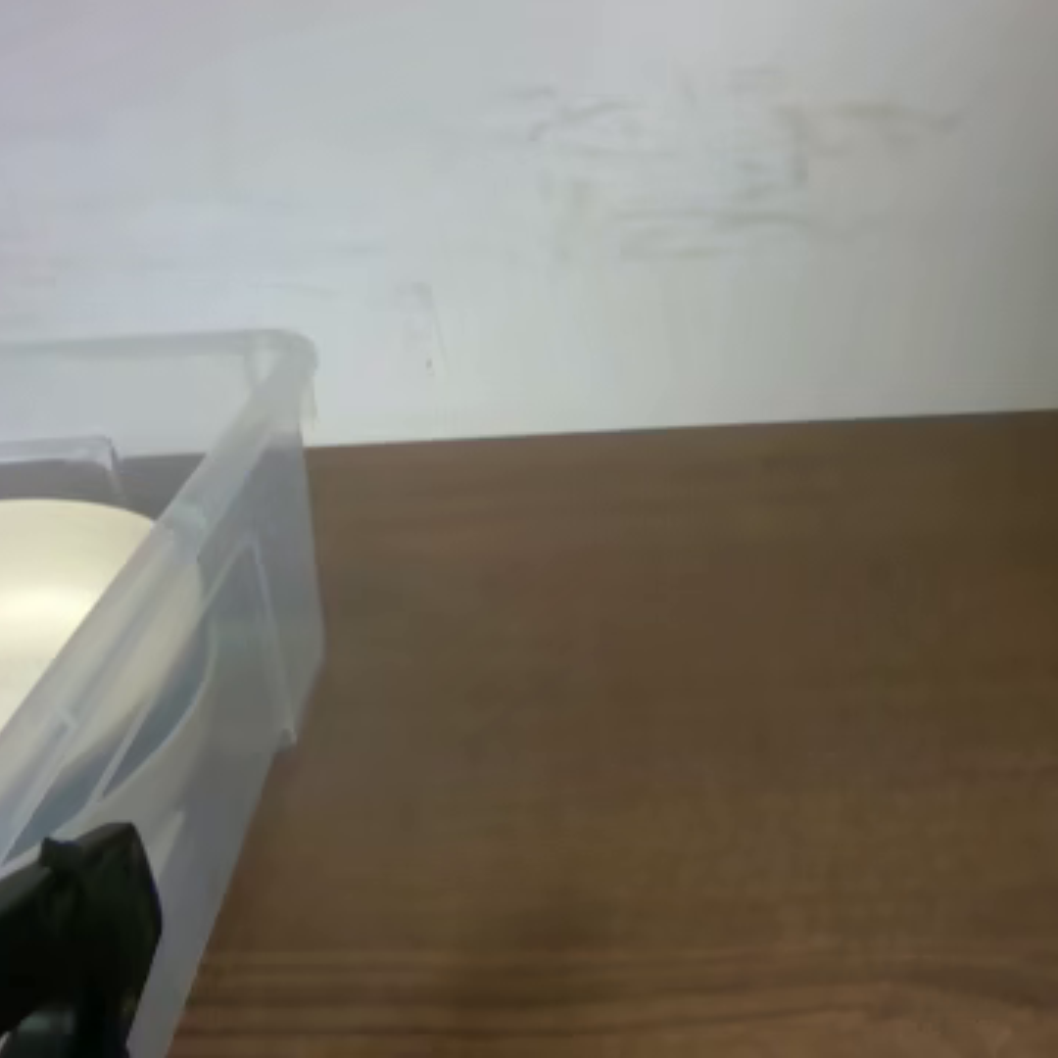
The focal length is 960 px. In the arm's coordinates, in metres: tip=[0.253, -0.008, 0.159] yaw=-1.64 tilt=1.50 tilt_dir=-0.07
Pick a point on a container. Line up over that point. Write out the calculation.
Container: pixel (139, 424)
Spot straight below the gripper: below the image
Offset right in the image ≈ -0.199 m
Offset up in the image ≈ 0.296 m
Image right, in the arm's axes = (cos(yaw), sin(yaw)) = (cos(-1.64), sin(-1.64)) = (-0.069, -0.998)
Image up, in the arm's axes = (-sin(yaw), cos(yaw)) = (0.998, -0.069)
Move = offset right · image right + offset up · image up = -0.199 · (-0.069, -0.998) + 0.296 · (0.998, -0.069) = (0.309, 0.178) m
Goal = tip + move = (0.253, -0.008) + (0.309, 0.178) = (0.562, 0.170) m
Distance to move = √(0.309² + 0.178²) = 0.357 m
Lined up before moving (within 0.02 m)? 0.357 ≥ 0.02, so no
